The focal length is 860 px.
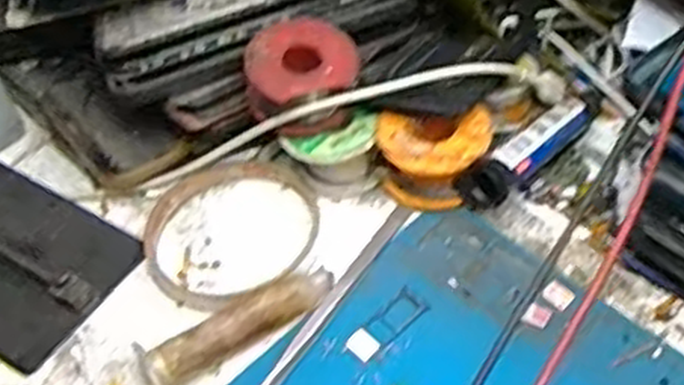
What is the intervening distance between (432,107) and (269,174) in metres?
0.10

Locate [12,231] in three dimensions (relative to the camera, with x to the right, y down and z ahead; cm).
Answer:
(-16.2, 1.9, 43.3)

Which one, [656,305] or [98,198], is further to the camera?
[98,198]

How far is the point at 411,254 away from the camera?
395 millimetres

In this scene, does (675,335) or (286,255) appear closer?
(675,335)

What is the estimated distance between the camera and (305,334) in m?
0.37

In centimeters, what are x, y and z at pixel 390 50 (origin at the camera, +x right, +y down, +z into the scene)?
(2.6, -7.5, 45.3)

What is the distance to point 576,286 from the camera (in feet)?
1.23

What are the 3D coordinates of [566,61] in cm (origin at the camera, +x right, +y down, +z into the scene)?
(12.5, -7.3, 47.0)

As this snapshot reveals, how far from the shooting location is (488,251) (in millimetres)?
392

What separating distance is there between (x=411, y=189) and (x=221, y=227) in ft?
0.31

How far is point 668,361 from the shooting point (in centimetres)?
34.2

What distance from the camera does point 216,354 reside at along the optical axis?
0.36m

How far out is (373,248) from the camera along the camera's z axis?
39.8 cm

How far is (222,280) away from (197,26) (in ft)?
0.42

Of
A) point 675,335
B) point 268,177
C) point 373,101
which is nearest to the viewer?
point 675,335

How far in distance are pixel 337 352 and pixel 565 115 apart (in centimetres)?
16.0

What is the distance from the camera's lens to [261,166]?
0.45m

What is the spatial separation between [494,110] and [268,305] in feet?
0.49

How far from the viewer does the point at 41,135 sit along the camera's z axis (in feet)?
1.61

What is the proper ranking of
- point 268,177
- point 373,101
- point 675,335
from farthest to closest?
point 268,177 > point 373,101 > point 675,335

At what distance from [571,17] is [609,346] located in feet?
0.63

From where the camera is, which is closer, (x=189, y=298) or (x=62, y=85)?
(x=189, y=298)
